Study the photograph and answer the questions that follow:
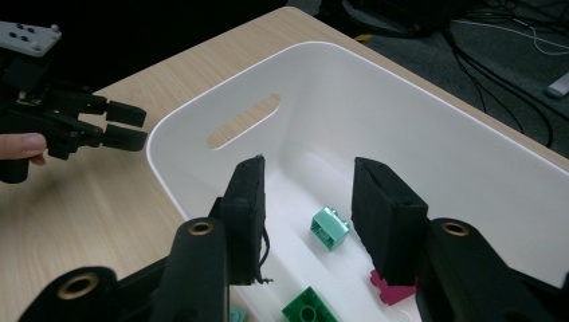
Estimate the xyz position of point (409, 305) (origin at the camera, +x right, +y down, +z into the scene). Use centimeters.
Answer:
(11.4, 12.9, 26.1)

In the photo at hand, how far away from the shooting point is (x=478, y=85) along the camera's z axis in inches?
53.12

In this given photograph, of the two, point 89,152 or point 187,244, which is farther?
point 89,152

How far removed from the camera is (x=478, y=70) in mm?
1410

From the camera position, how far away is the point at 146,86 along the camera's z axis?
449mm

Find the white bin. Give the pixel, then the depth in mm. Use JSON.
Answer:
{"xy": [430, 134], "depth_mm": 227}

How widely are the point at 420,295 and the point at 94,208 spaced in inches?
14.08

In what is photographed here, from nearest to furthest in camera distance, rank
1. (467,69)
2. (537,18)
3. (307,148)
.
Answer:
(307,148) < (467,69) < (537,18)

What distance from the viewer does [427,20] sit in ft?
5.09

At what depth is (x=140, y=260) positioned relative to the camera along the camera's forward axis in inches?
11.56

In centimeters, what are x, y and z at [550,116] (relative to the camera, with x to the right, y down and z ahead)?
(114.1, -19.5, 123.2)

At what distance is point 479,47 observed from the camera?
151.6 centimetres

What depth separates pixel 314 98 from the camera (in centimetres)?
29.2

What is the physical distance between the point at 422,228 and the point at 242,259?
0.05 metres

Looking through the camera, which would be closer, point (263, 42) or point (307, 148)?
point (307, 148)

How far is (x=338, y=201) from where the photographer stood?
31.9 centimetres

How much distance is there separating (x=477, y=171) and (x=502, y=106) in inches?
53.56

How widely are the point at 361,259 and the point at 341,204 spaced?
0.199ft
